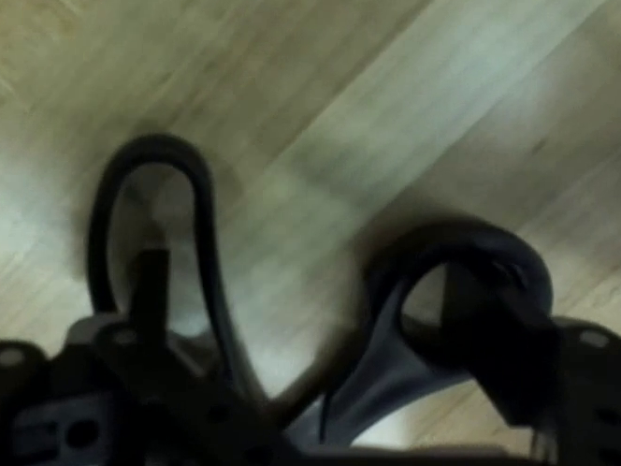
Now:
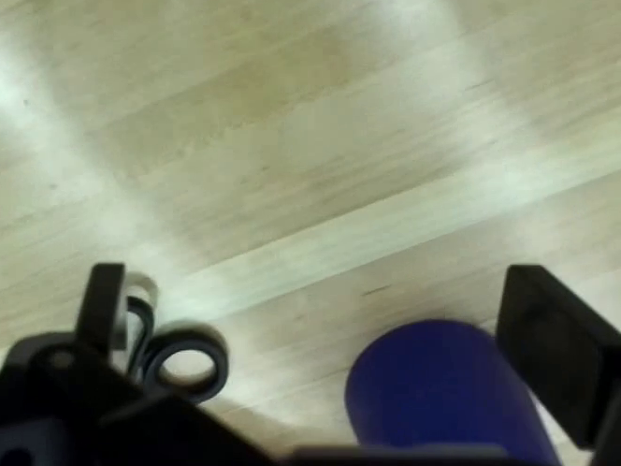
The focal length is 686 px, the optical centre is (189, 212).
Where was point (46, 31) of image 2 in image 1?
out of view
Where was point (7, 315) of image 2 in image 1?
out of view
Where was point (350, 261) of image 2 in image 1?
out of view
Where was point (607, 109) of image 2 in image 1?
out of view
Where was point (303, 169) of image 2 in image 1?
out of view
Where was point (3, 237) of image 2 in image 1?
out of view
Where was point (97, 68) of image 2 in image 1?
out of view
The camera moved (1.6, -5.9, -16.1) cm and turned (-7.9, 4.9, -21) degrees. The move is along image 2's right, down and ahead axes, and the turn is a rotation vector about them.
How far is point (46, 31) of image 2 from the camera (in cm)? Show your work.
Same point in image 1: out of view, so can't triangulate
Estimated depth ~ 27.7 cm
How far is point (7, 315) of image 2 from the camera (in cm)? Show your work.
Same point in image 1: out of view, so can't triangulate
Estimated depth ~ 33.2 cm
